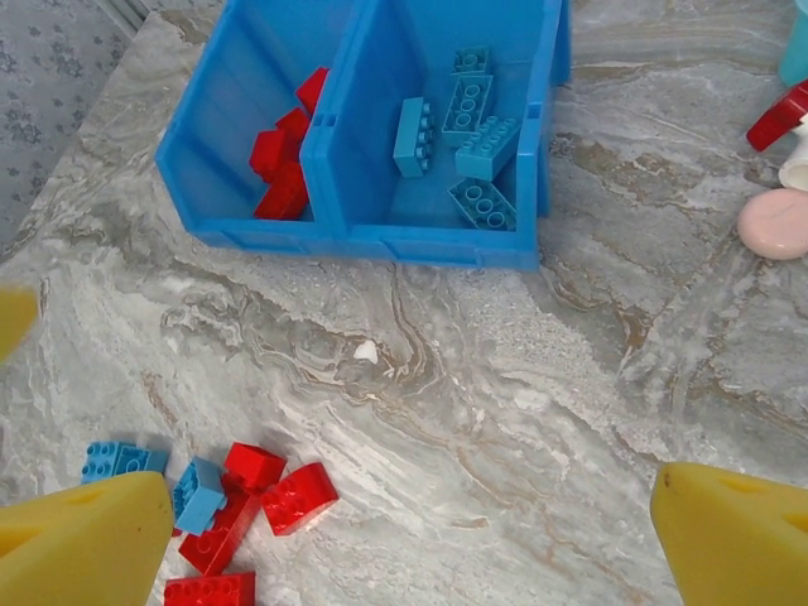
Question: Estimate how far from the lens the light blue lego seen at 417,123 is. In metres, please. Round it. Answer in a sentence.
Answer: Measured from the camera, the light blue lego seen at 417,123 is 0.42 metres away.

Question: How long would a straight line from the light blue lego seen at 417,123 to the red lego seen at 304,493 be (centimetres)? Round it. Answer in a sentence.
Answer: The light blue lego seen at 417,123 and the red lego seen at 304,493 are 31 centimetres apart.

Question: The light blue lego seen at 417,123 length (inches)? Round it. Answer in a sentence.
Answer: The real-world length of the light blue lego seen at 417,123 comes to approximately 3 inches.

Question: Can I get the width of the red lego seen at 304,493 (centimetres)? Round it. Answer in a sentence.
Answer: Edge to edge, the red lego seen at 304,493 spans 3 centimetres.

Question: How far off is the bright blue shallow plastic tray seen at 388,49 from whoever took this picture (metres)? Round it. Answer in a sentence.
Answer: From the lens, the bright blue shallow plastic tray seen at 388,49 is about 0.41 metres away.

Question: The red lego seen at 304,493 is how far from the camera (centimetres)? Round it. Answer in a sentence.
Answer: In this image, the depth of the red lego seen at 304,493 is roughly 35 centimetres.

